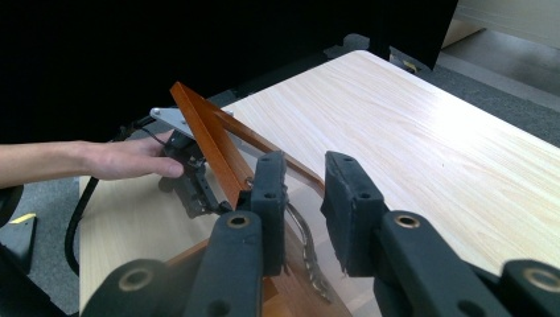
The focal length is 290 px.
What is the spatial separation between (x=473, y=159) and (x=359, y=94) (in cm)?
21.2

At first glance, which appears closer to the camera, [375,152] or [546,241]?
[546,241]

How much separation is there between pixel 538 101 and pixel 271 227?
5.717 ft

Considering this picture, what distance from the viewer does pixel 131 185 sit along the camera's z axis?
451 millimetres

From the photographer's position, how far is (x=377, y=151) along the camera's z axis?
1.365 feet

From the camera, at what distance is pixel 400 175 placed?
38.2 cm

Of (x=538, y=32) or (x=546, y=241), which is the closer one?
(x=546, y=241)

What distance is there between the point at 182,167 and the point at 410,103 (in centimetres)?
37.4

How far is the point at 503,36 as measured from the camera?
1.727 m

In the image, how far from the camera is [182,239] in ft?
1.207

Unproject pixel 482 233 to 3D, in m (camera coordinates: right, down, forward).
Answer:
(0.222, 0.082, 0.311)

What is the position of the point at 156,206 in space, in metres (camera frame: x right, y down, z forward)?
(-0.177, 0.070, 0.413)

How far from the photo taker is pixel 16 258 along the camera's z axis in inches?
47.00

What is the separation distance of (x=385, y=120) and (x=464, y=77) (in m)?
1.389

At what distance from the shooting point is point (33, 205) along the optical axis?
1.433 metres

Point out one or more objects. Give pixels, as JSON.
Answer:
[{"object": "raised lid", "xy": [205, 139]}]

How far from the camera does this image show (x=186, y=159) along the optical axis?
0.338 meters

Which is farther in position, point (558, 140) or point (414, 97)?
point (558, 140)
